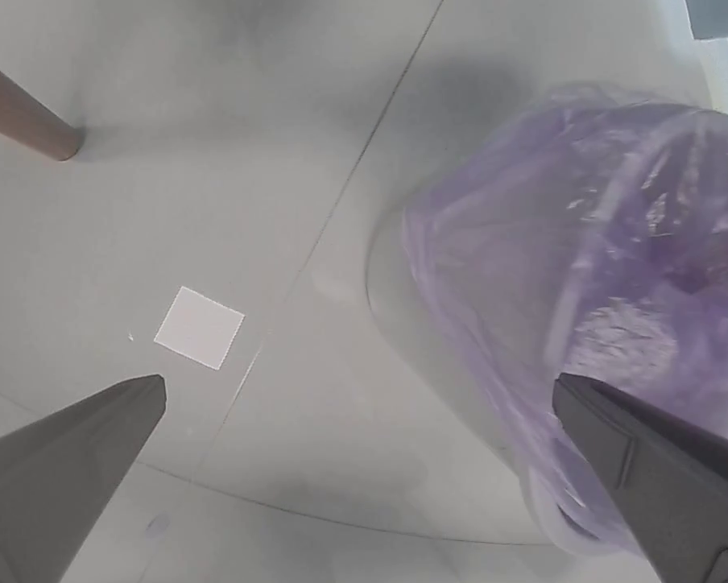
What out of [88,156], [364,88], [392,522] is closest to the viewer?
[88,156]

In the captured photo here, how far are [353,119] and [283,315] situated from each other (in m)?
0.180

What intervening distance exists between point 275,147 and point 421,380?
0.259 m

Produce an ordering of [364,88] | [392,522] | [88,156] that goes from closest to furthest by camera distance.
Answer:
[88,156]
[364,88]
[392,522]

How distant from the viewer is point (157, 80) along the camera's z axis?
27.8cm

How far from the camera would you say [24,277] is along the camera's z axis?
28.3cm

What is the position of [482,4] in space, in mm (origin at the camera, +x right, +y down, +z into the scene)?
(127, -286, 350)

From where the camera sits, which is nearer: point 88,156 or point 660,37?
point 88,156

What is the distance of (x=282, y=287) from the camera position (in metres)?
0.354

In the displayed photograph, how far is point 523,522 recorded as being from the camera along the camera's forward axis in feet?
1.713

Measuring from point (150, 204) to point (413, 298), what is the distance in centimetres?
24.6

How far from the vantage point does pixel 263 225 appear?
13.23 inches

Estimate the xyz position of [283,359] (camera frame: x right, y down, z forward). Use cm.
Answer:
(-7.0, 6.1, 36.8)

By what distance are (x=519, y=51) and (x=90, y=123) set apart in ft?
1.377

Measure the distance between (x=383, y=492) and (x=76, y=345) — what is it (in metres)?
0.321

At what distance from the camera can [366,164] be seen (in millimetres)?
351

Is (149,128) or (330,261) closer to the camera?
(149,128)

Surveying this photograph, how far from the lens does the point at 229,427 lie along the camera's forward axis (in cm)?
36.8

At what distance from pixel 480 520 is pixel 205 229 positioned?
45.7cm

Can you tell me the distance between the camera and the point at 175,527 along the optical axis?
36.3 cm

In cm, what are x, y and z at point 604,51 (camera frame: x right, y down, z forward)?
(30.8, -28.2, 41.8)

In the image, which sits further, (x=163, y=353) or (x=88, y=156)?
(x=163, y=353)

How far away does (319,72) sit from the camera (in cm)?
31.8
